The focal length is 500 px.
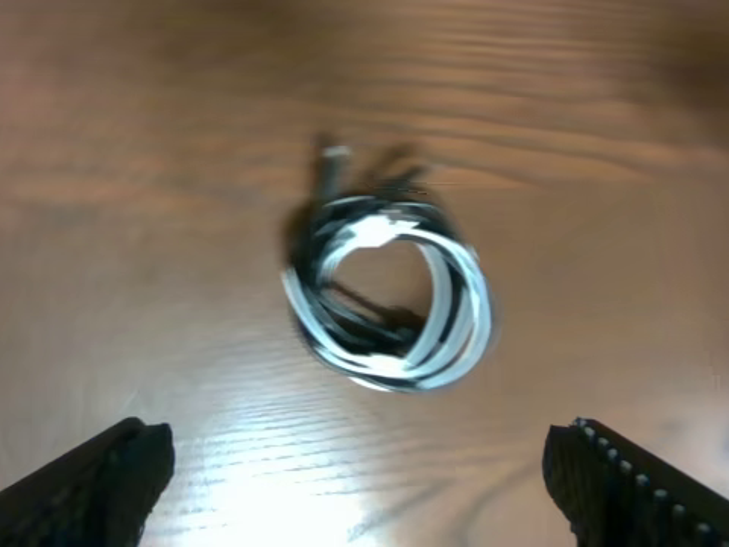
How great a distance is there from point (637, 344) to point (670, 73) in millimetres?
190

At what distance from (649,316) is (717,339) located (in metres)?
0.070

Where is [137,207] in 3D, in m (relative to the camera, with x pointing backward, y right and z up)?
(-0.250, -0.116, 0.034)

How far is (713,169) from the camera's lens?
35.8 centimetres

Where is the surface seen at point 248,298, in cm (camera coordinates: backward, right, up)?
(-27.0, -6.4, -1.4)

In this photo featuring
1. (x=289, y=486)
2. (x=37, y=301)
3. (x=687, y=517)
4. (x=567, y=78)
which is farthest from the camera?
(x=567, y=78)

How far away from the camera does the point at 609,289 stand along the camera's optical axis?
0.339 metres

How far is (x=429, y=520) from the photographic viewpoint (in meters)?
0.312

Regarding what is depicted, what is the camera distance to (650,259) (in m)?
0.347

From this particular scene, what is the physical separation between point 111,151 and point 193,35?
73 millimetres

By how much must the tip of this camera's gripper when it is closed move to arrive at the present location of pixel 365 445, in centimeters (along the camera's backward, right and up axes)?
(-20.0, 0.2, -7.0)

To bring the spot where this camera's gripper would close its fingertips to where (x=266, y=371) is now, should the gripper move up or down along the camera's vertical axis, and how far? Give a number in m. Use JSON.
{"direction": "down", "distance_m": 0.021}

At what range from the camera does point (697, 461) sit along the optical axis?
37.5 centimetres

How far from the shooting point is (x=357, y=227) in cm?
26.2

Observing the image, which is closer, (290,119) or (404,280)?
(290,119)

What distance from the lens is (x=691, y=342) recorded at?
36.4cm

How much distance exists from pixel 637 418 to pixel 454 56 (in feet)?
0.922

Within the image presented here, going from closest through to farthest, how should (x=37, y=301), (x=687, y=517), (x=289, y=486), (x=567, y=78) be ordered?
(x=687, y=517), (x=37, y=301), (x=289, y=486), (x=567, y=78)

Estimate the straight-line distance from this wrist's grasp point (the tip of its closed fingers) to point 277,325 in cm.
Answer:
18.6

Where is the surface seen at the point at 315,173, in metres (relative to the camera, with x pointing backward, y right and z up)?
(-0.275, -0.028, 0.055)

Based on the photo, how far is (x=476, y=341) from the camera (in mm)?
293

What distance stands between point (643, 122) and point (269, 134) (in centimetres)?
25.4

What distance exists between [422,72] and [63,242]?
0.707 feet

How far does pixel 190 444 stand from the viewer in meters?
0.267

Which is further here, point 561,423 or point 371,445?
point 561,423

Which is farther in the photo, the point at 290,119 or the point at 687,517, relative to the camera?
the point at 290,119

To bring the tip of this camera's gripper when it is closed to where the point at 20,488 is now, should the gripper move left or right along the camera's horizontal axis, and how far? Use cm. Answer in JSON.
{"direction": "left", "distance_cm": 4.5}
